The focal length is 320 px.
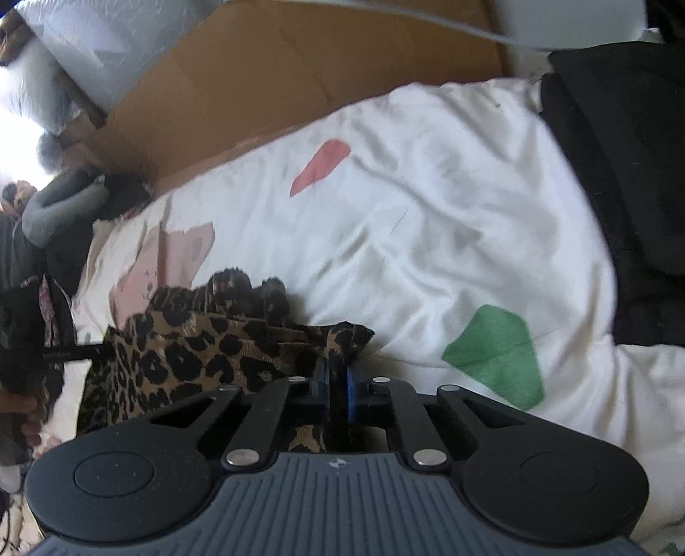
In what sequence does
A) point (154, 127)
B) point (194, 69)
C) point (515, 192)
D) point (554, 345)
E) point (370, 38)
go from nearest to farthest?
point (554, 345), point (515, 192), point (370, 38), point (194, 69), point (154, 127)

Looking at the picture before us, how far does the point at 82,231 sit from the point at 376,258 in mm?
665

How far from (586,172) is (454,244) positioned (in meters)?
0.099

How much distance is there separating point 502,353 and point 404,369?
51 millimetres

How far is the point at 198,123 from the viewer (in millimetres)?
472

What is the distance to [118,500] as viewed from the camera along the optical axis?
0.036m

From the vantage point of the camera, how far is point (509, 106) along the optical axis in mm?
210

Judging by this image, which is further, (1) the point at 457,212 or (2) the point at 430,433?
(1) the point at 457,212

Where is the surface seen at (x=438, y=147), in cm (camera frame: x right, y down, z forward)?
(7.6, -11.3, 22.4)

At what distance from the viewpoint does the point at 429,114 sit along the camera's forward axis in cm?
24.0

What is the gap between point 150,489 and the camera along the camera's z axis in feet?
0.135

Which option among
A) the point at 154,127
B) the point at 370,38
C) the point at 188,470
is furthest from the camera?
the point at 154,127

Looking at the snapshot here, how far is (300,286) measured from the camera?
0.226m

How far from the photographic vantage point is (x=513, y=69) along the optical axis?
9.56 inches

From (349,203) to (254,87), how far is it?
0.955ft

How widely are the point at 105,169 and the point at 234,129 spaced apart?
1.599 ft

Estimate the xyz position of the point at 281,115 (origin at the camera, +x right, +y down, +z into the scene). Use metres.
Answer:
(-0.088, -0.260, 0.412)

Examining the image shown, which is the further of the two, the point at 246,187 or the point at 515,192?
the point at 246,187

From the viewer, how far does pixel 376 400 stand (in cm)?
9.2

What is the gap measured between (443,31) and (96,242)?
688mm

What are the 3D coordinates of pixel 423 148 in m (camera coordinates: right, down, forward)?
(0.067, -0.115, 0.233)

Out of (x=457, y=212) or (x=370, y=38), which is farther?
(x=370, y=38)

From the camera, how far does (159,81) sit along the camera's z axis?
0.395 m
